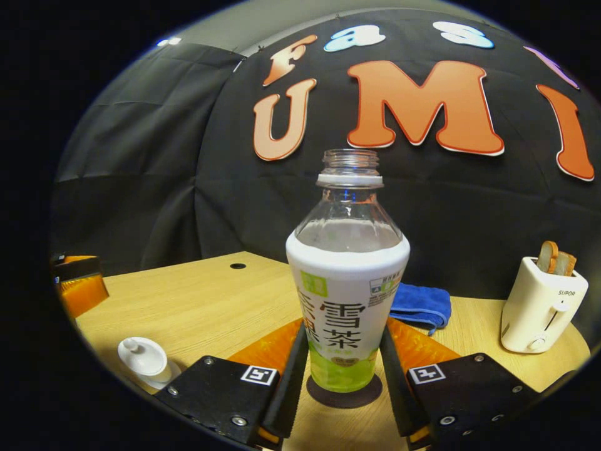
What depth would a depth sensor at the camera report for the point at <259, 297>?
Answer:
roughly 41.7 cm
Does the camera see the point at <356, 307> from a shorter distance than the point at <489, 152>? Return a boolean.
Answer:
true
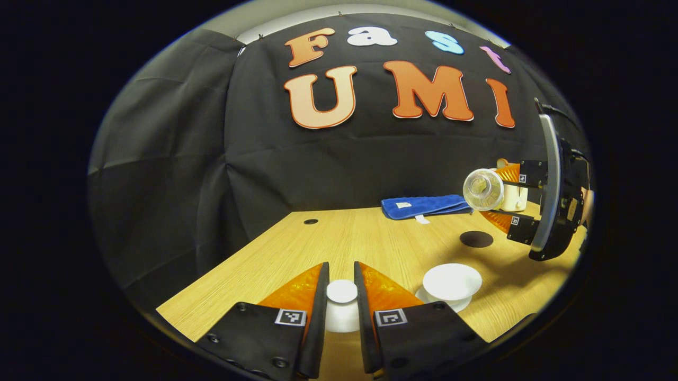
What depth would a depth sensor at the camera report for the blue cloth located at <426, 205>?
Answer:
roughly 57.0 cm
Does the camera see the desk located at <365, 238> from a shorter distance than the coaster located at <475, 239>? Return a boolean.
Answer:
false
